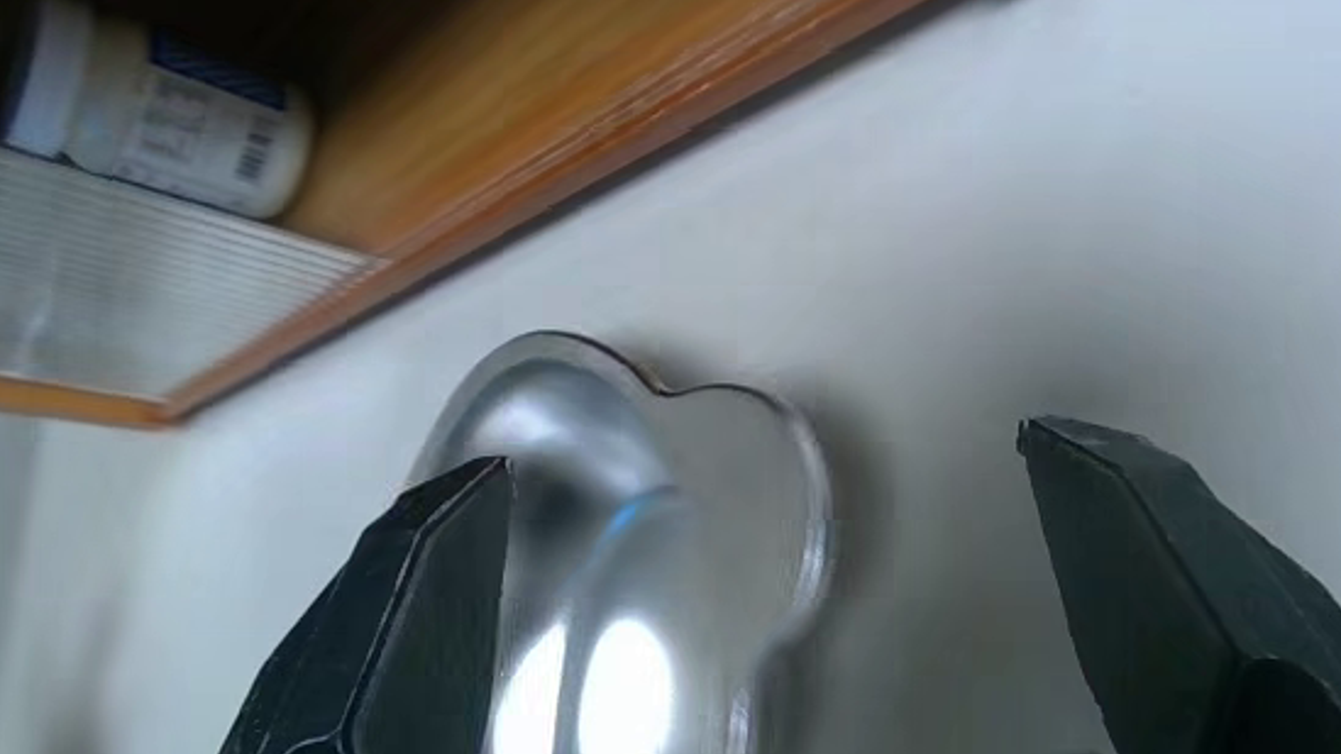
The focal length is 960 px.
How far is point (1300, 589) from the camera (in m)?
0.072
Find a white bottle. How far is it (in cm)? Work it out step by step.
Pixel: (113, 96)
Opposite edges: (23, 67), (307, 158)
Span in the image = sqrt((307 - 23)^2 + (158 - 67)^2) = 298 px
Real span: about 7.8 cm
Depth = focal length * real span / span in the image = 960 * 7.8 / 298 = 25.1 cm
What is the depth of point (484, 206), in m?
0.243
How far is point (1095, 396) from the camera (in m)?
0.140
